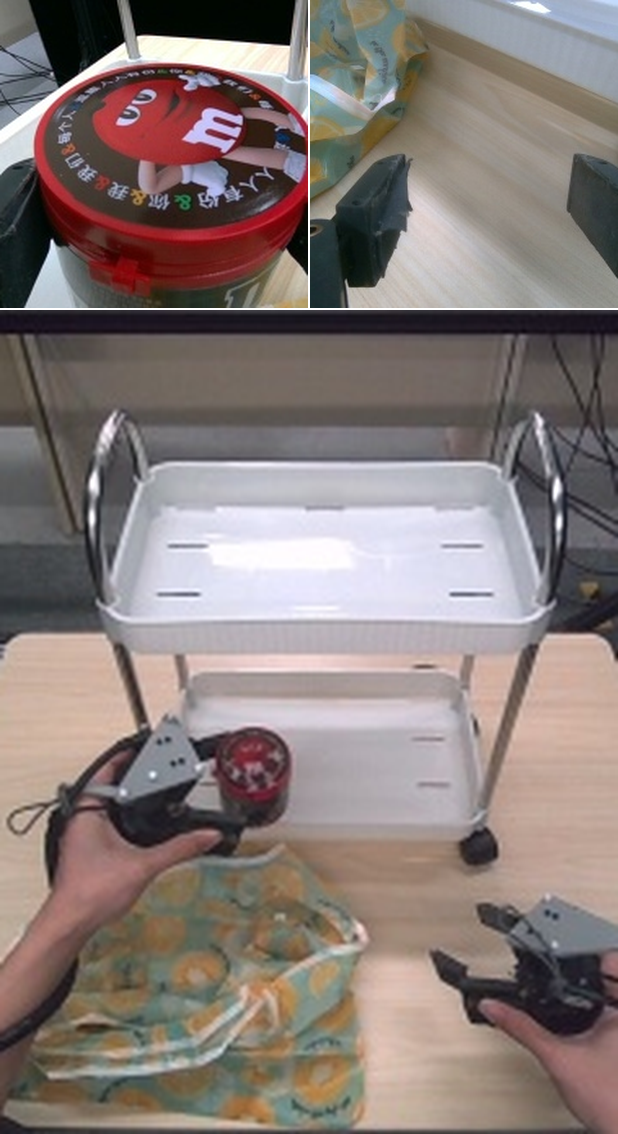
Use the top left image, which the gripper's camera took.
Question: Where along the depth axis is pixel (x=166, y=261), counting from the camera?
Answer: That's 6.4 cm.

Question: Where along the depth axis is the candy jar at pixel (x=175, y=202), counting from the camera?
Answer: That's 6.7 cm.

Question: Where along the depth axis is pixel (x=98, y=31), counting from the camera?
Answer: That's 133.6 cm.

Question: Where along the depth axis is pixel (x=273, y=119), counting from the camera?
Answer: That's 8.7 cm.

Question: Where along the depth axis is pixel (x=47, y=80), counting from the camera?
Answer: That's 202.1 cm.

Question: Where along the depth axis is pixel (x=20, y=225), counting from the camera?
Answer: That's 7.3 cm.

